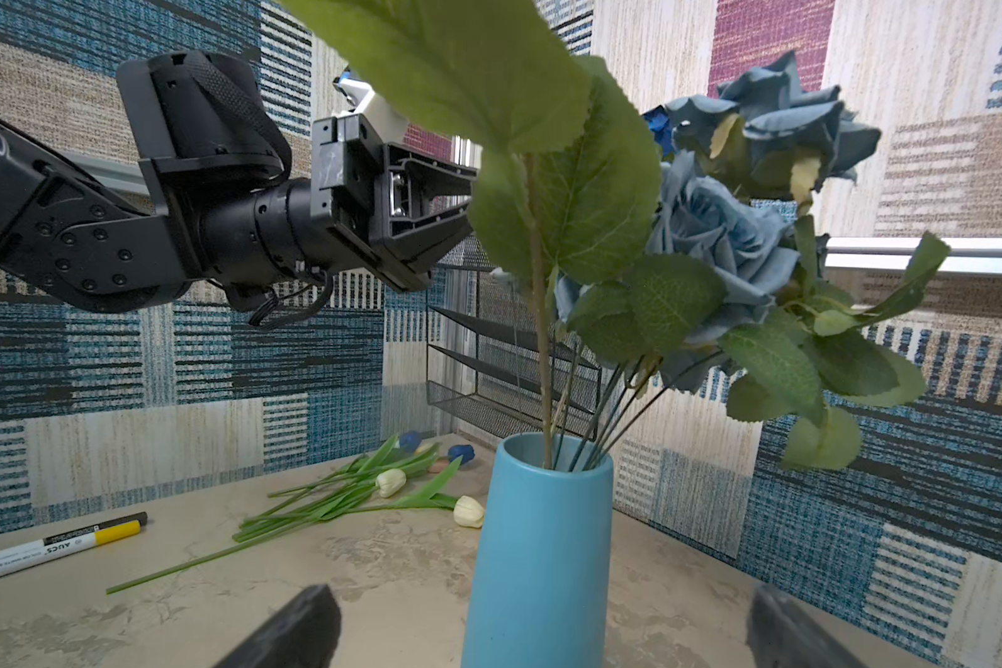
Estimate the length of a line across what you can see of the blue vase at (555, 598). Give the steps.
Physical size ~ 8.0 cm
Edge pixels: (471, 592), (606, 602)
Size in the image = sqrt((606 - 471)**2 + (602 - 592)**2) = 135 px
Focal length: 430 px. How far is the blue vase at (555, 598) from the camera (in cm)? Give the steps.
Depth = focal length * physical size / size in the image = 430 * 8.0 / 135 = 25.5 cm
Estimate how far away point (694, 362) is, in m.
0.240
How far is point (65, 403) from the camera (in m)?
0.549
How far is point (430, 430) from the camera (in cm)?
96.9
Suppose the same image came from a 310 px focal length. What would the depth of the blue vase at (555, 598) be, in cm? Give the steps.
Depth = focal length * physical size / size in the image = 310 * 8.0 / 135 = 18.4 cm
